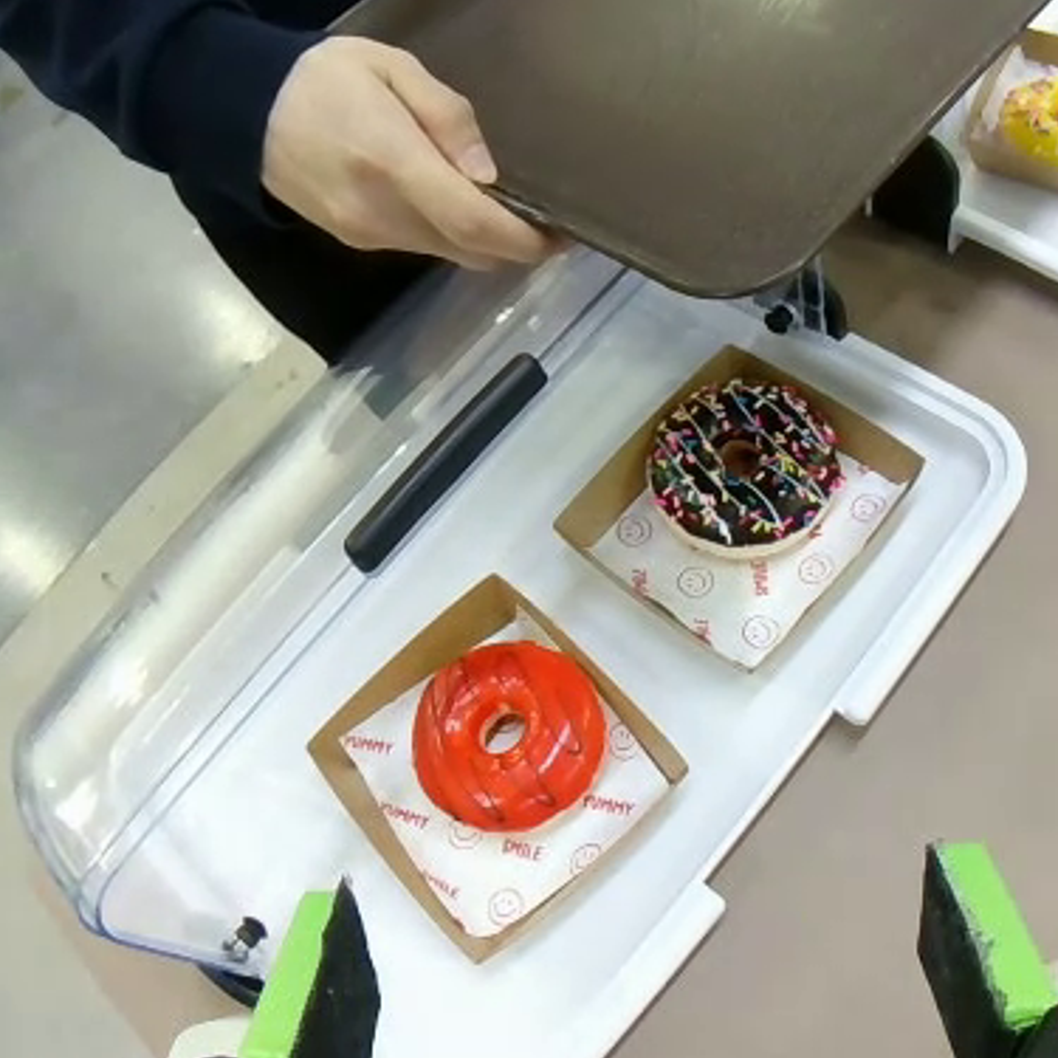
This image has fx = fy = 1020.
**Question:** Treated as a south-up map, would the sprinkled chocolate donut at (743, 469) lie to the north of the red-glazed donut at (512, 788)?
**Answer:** No

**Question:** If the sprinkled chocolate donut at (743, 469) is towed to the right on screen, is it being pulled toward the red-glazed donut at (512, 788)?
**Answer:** No

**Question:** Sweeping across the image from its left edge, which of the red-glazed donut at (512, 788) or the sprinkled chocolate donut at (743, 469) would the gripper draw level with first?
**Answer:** The red-glazed donut

